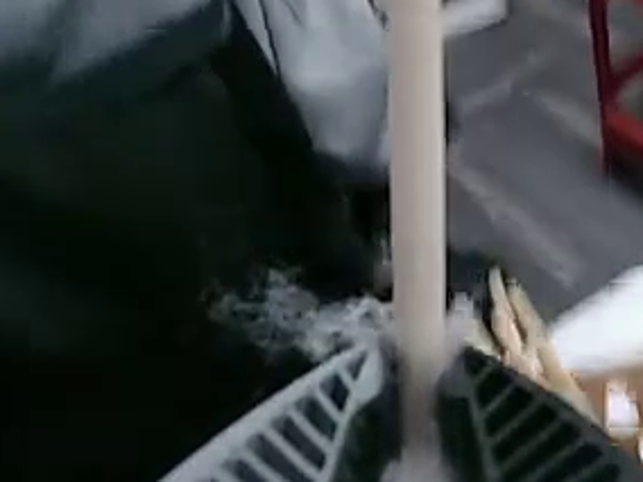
If you measured straight from the spot at pixel (12, 53) to the spot at pixel (626, 23) with a ruler, what would you get?
A. 0.624 m
B. 0.284 m
C. 3.008 m
D. 1.370 m
D.
Can you tell if the spot at pixel (91, 141) is more than 1 m away from the camera?
A. Yes
B. No
B.
Tell me which of the spot at pixel (12, 53) and the spot at pixel (626, 23) is more distant from the lens.
A. the spot at pixel (12, 53)
B. the spot at pixel (626, 23)
B.
Need to know the nearer one: the spot at pixel (23, 55) or the spot at pixel (610, 145).
A. the spot at pixel (23, 55)
B. the spot at pixel (610, 145)
A.
Checking: how far is the spot at pixel (413, 297) from my camera right now?
A. 1.333 m
B. 0.620 m
C. 0.134 m
D. 0.289 m
C.
More than 2 m between the camera and the spot at pixel (207, 179)?
A. Yes
B. No
B.
